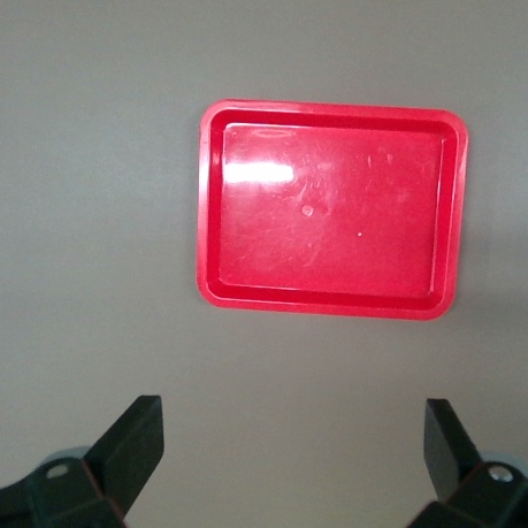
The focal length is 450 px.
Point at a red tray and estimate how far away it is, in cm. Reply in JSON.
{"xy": [330, 203], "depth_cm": 58.8}
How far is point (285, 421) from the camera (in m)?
0.632
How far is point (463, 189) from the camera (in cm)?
55.5
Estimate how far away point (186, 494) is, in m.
0.649
